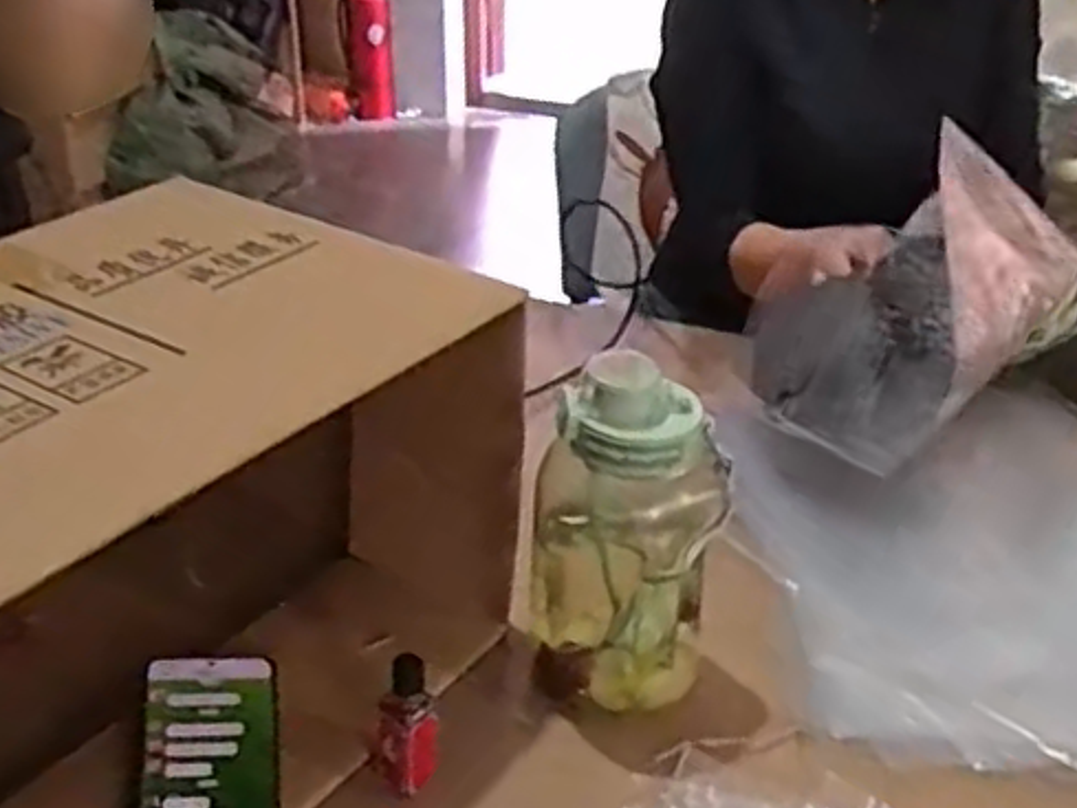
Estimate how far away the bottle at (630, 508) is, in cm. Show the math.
Edges: (653, 359), (585, 699)
Physical span: about 20.4 cm
Span in pixels = sqrt((653 - 585)^2 + (699 - 359)^2) = 347 px
Focal length: about 1250 px
Distance = focal length * physical span / span in pixels = 1250 * 20.4 / 347 = 73.5 cm
